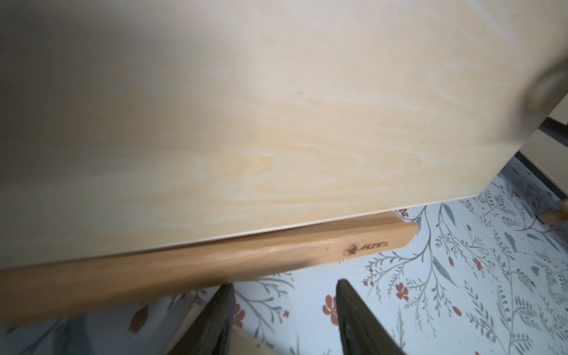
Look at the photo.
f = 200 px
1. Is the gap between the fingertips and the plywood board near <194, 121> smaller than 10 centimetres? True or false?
True
